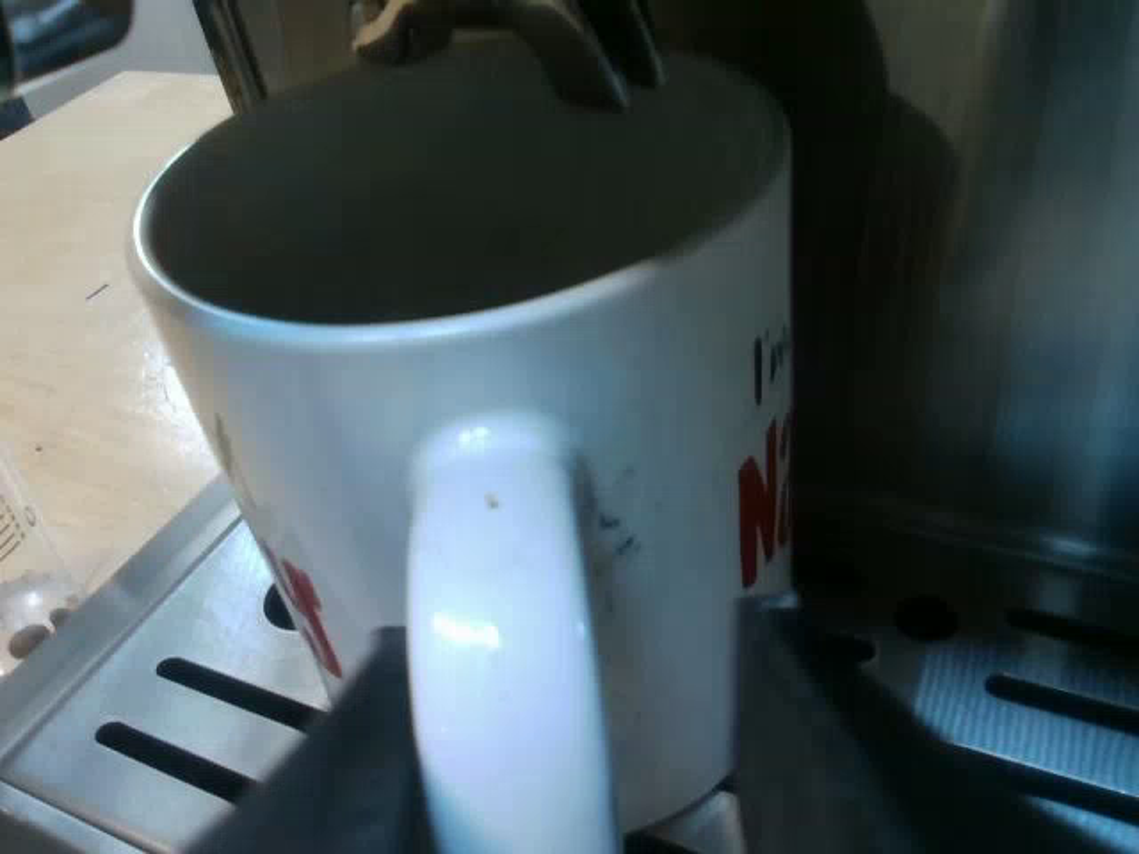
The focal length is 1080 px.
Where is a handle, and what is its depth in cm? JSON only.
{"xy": [511, 742], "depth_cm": 8.6}
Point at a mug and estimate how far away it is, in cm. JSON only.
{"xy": [572, 490], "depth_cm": 10.9}
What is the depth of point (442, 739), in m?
0.088
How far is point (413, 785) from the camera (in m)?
0.098
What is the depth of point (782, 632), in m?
0.113
